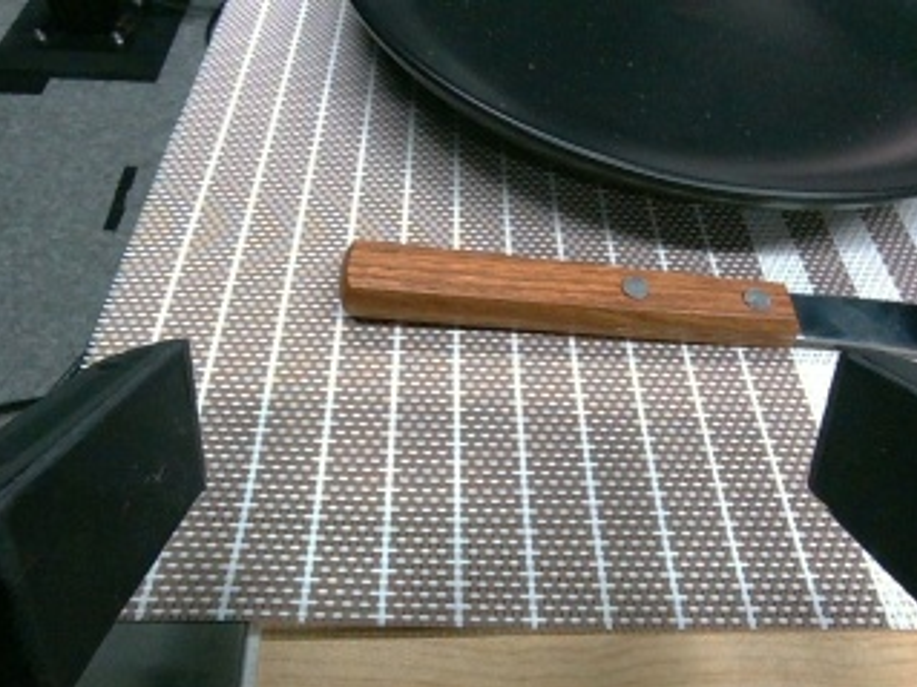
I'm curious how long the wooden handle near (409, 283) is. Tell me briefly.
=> About 9.6 centimetres, I think.
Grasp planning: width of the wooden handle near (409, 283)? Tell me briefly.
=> The wooden handle near (409, 283): about 1.5 centimetres.
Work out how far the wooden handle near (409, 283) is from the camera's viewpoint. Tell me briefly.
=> 12.7 centimetres.
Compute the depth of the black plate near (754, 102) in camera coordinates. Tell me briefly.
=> Estimated at 18.1 centimetres.
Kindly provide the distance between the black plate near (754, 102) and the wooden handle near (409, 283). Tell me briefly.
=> ~12.5 centimetres
